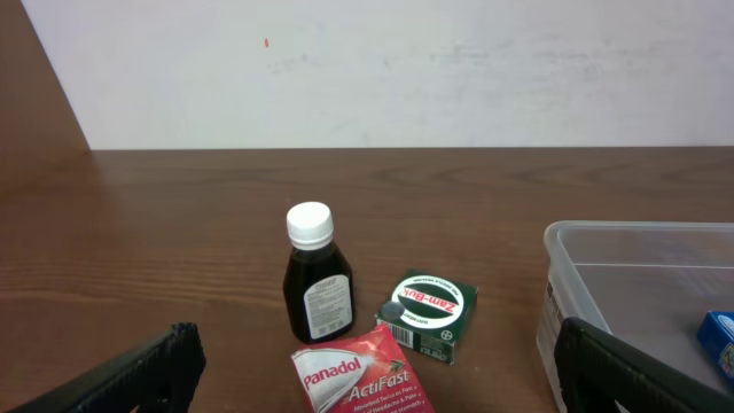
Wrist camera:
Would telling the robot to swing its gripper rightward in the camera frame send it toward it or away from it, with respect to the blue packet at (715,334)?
Toward it
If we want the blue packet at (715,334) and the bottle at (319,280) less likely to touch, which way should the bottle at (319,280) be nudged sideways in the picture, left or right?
Left
